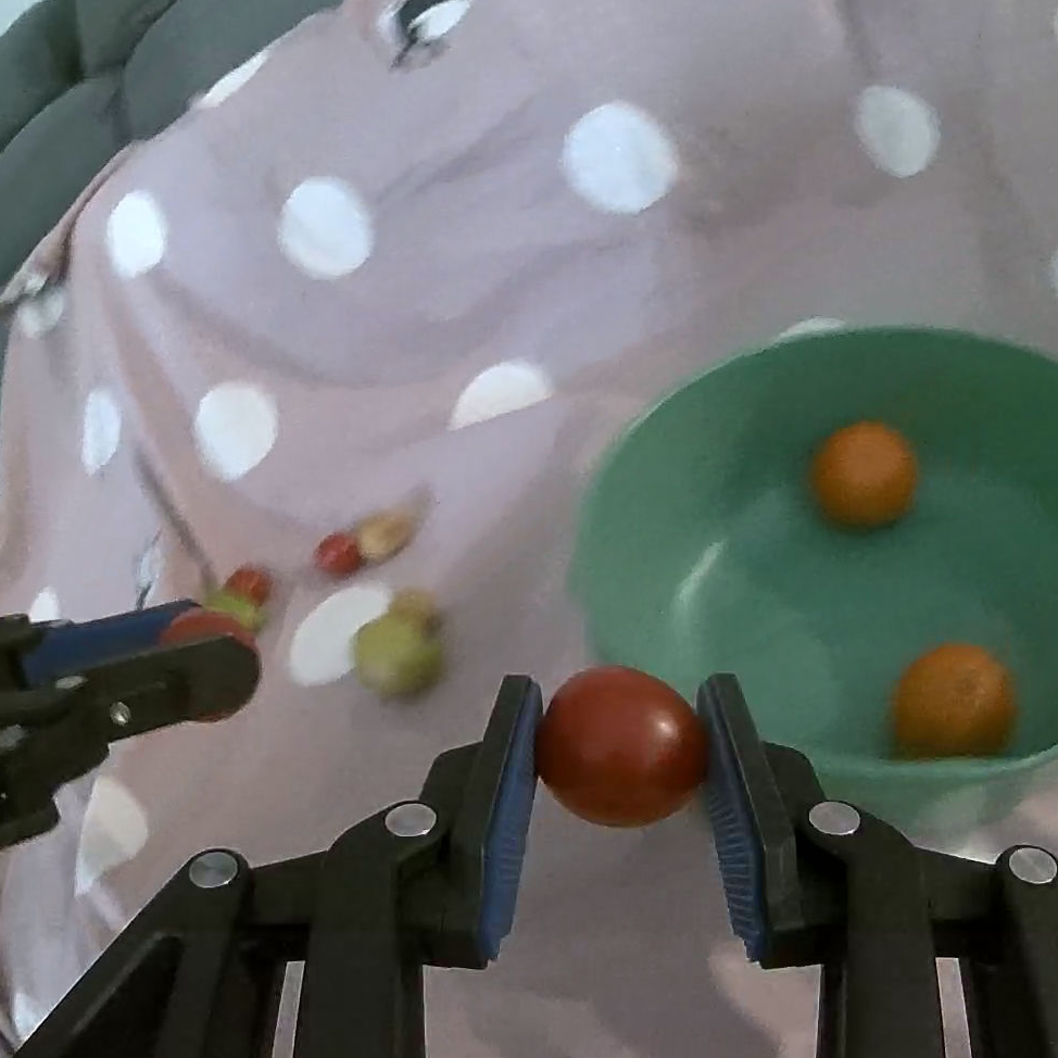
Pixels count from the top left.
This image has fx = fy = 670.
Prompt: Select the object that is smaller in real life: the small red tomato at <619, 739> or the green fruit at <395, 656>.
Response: small red tomato

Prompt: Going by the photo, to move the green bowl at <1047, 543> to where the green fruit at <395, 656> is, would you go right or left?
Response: left

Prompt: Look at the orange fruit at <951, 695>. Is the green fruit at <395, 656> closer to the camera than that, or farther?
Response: farther

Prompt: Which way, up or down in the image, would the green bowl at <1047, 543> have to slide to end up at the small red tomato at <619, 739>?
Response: down

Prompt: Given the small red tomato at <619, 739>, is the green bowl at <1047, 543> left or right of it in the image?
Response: right

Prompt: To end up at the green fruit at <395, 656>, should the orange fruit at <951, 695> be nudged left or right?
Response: left

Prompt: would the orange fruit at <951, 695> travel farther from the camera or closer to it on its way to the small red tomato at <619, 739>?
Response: closer

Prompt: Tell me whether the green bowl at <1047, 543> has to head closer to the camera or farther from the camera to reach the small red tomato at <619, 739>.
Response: closer

